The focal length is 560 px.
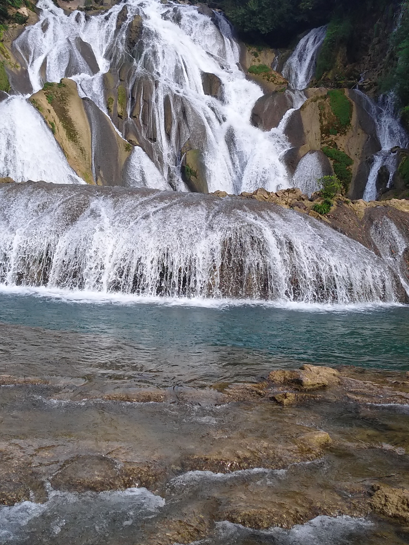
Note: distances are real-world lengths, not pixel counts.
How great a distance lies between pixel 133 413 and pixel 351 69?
28.2m

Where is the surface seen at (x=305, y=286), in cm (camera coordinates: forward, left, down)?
(1208, -212, 24)

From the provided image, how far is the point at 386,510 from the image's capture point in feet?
10.7

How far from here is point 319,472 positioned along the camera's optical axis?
146 inches

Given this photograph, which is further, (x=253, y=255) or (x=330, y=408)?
(x=253, y=255)

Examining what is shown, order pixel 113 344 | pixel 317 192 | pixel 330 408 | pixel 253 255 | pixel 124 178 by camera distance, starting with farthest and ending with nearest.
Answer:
1. pixel 124 178
2. pixel 317 192
3. pixel 253 255
4. pixel 113 344
5. pixel 330 408

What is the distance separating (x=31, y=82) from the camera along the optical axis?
23.0 metres

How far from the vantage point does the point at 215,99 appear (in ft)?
80.7

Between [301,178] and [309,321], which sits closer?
[309,321]

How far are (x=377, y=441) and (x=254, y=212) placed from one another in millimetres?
8983

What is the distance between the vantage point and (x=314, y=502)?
3.33 m

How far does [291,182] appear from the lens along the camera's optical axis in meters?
22.2

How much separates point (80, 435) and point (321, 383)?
8.11 ft

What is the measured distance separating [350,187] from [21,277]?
15.2 metres

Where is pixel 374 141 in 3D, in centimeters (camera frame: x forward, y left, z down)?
(2360, -719, -558)

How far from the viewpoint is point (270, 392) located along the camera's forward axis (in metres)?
5.32

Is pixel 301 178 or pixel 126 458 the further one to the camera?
pixel 301 178

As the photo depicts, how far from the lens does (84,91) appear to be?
75.2 feet

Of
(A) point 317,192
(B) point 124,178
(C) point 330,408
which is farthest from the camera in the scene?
(B) point 124,178

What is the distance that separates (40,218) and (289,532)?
1042 cm

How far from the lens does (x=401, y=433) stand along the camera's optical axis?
4.49 m

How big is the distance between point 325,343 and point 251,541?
17.5ft

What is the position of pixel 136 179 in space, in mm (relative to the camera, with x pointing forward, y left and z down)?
(20716, 2546, -3514)
